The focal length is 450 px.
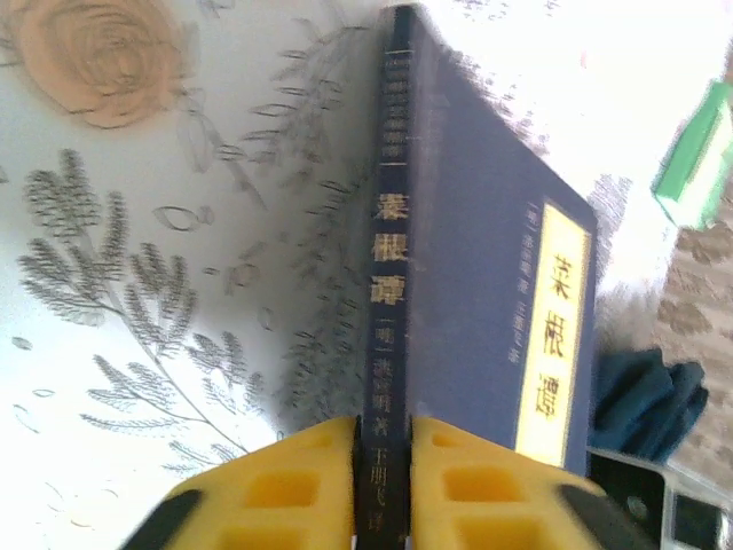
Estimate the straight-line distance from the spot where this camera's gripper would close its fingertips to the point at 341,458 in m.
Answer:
0.022

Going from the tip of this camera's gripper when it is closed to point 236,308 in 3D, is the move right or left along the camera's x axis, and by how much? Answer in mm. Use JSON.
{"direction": "left", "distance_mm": 37}

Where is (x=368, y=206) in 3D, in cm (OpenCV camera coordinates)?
(-0.1, -2.1, 13.7)

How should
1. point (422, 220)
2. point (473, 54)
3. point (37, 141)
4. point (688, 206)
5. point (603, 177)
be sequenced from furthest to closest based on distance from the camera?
point (688, 206), point (603, 177), point (473, 54), point (422, 220), point (37, 141)

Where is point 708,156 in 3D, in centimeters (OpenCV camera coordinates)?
(27.5, -9.7, 35.9)

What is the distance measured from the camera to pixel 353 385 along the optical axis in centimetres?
16.5

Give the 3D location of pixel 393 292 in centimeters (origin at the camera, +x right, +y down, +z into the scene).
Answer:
(0.4, 0.3, 8.4)

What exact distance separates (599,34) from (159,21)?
19.4 cm

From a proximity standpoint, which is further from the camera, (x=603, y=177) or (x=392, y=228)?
(x=603, y=177)

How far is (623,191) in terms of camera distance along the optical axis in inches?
11.99

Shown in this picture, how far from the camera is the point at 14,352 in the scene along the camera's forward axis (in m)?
0.084

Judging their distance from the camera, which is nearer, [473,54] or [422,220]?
[422,220]

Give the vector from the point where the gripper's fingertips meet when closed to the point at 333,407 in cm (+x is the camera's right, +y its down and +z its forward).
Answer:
(-1.5, 1.3, 6.8)

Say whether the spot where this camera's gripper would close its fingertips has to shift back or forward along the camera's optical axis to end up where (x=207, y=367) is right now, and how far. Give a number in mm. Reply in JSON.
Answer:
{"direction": "forward", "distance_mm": 23}

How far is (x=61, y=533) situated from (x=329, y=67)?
0.423ft

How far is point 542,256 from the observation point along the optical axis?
0.527ft

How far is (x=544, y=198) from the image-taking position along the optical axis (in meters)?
0.162

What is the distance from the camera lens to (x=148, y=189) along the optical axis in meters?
0.090

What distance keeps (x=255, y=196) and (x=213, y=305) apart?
0.095 feet

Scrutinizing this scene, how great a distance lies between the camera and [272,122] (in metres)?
0.104

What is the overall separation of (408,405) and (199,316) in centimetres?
5.8

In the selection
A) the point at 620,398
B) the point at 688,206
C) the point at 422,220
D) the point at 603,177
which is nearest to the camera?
the point at 422,220

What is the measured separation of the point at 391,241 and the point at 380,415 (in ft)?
0.107

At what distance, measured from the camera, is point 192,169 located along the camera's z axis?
9.5cm

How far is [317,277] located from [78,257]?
0.205 ft

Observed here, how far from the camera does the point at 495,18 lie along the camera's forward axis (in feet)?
0.479

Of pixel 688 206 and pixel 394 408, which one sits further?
pixel 688 206
